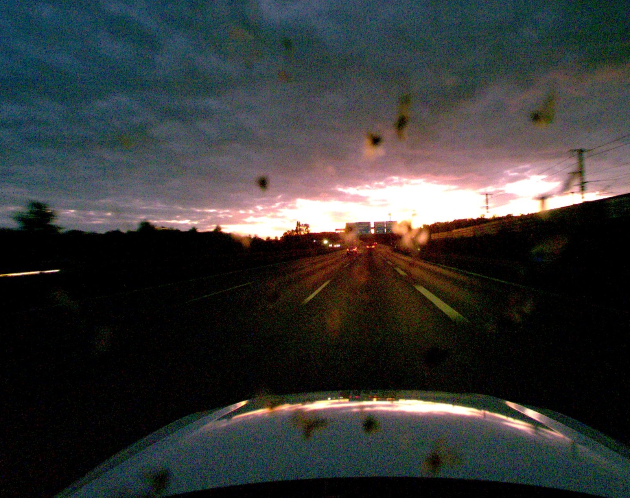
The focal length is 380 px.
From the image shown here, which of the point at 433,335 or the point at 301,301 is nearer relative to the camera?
the point at 433,335

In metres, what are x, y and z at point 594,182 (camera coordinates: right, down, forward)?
(39.76, -9.28, 49.45)

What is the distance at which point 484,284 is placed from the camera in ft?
44.6

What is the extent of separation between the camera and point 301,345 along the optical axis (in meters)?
6.01

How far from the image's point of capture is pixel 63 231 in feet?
186

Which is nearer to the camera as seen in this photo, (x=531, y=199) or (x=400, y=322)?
(x=400, y=322)

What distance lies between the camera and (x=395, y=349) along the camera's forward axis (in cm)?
549

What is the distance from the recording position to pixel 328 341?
610 cm

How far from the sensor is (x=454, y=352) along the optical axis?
17.1ft

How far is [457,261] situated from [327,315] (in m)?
20.7

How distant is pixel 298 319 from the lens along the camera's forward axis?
8.13 metres

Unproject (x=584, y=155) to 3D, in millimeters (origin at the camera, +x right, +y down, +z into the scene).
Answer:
(37767, -12942, 48874)

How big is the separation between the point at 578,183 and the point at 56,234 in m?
67.6

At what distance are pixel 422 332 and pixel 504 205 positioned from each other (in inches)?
465

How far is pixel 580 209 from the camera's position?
3499cm

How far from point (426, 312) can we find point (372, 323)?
163cm

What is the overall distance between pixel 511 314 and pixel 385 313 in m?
2.69

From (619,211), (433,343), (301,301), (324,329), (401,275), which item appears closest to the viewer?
(433,343)

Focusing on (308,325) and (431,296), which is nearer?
(308,325)

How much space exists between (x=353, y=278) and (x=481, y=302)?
8.91 m

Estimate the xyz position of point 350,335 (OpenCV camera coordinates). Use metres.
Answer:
(0.63, 1.45, 6.44)

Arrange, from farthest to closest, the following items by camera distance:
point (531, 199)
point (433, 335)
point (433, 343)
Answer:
point (531, 199), point (433, 335), point (433, 343)

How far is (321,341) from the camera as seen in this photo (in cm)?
613
